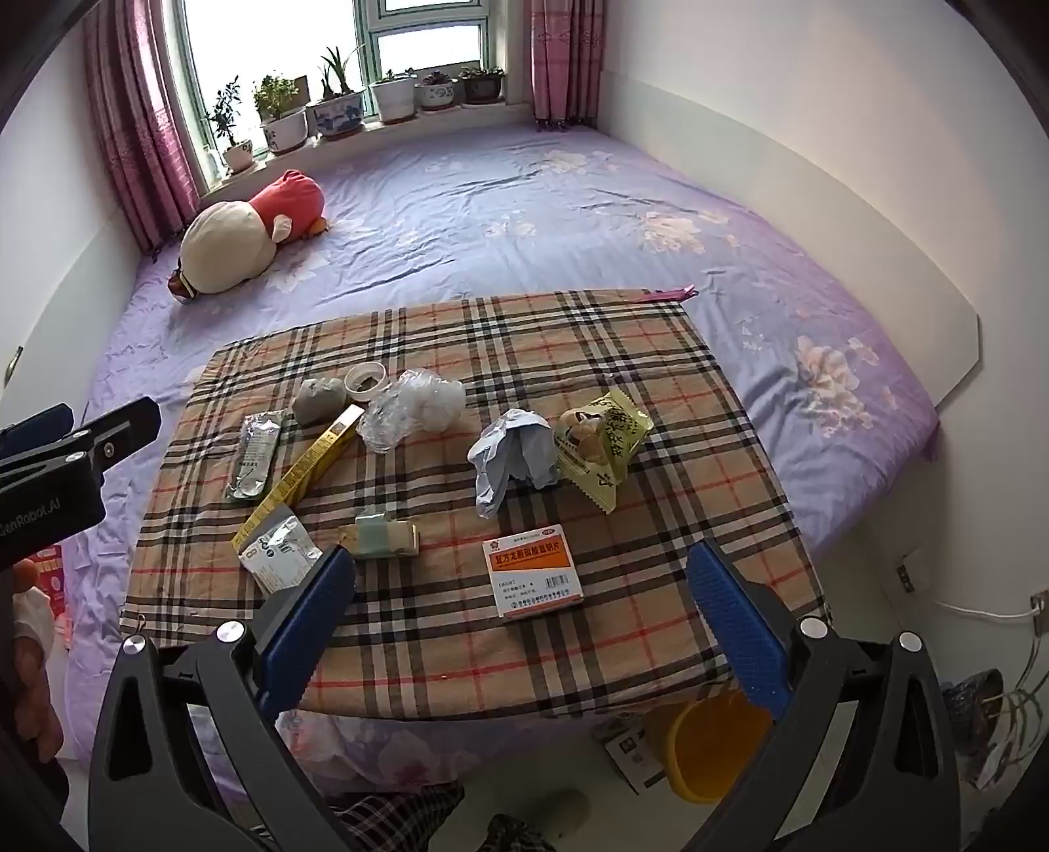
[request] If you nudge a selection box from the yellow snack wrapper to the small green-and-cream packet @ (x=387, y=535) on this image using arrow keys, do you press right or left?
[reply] left
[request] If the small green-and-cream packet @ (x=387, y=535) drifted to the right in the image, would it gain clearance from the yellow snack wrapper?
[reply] no
